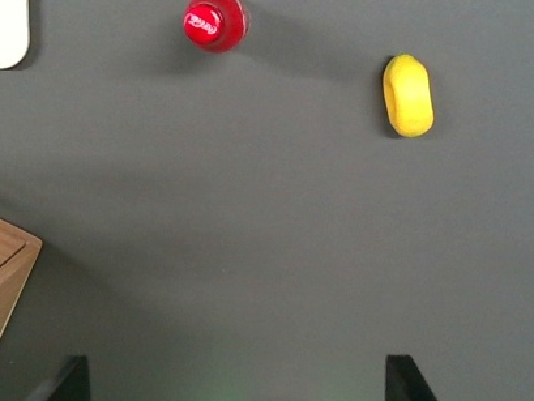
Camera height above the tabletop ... 54.5 centimetres.
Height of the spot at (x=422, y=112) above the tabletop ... 4.8 centimetres.
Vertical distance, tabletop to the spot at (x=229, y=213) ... 0.0 centimetres.
